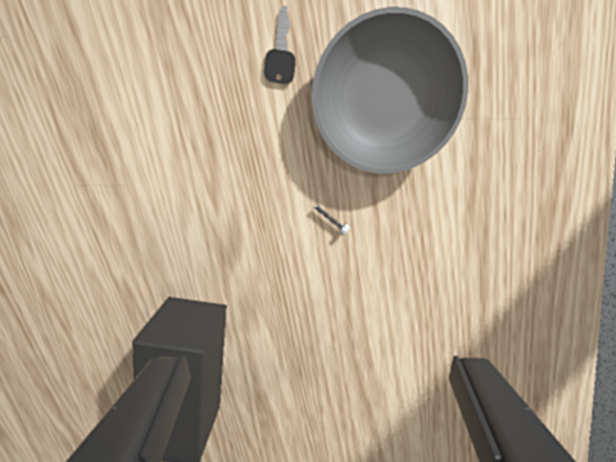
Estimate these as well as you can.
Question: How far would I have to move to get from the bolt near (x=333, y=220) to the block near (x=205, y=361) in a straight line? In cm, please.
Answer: About 13.5 cm apart.

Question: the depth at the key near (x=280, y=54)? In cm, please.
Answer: The depth is 27.0 cm.

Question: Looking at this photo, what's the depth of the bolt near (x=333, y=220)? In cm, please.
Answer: Depth: 29.8 cm.

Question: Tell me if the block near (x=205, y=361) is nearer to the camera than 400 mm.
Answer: Yes

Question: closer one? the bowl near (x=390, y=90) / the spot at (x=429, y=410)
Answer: The bowl near (x=390, y=90).

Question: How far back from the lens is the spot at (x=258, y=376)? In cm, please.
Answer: The camera is 35.2 cm from the spot at (x=258, y=376).

